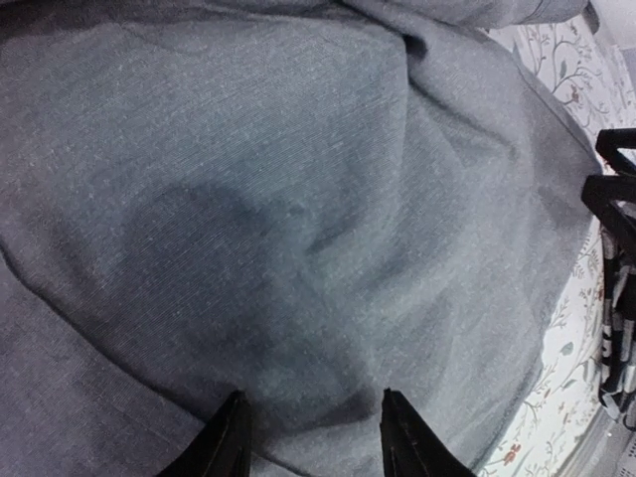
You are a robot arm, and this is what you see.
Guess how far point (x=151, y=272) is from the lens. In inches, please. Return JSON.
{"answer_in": 3.3}
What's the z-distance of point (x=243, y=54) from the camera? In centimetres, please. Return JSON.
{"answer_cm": 9.4}
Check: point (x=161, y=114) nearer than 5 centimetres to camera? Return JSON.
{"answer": false}
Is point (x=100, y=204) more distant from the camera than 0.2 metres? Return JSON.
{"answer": false}
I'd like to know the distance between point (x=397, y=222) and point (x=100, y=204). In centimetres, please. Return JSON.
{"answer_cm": 9.4}
